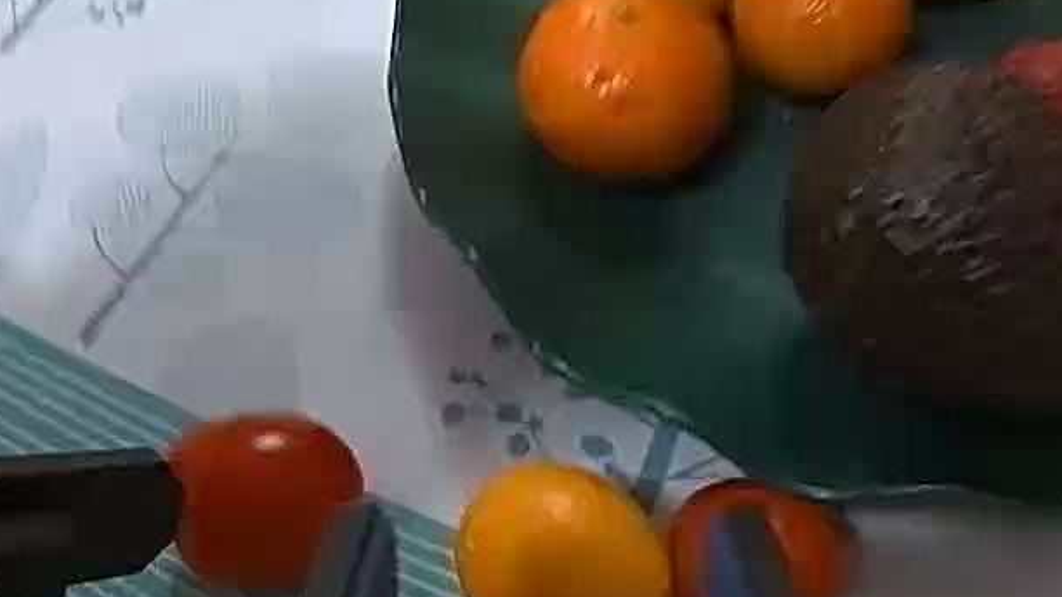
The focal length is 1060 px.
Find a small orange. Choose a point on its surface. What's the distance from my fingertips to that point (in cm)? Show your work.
Where the fingertips would meet: at (557, 547), depth ≈ 12.9 cm
Small orange: at (625, 84), depth ≈ 21.0 cm
Ahead = object depth − fingertip depth = 21.0 − 12.9 = 8.1 cm
Right of the fingertips ≈ 1.4 cm
Down from the fingertips ≈ -7.1 cm
Total distance = √(ahead² + right² + down²) = √(8.1² + 1.4² + (-7.1)²) = 10.9 cm
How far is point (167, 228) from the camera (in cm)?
23.9
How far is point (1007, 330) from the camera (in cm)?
16.0
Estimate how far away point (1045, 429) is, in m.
0.17
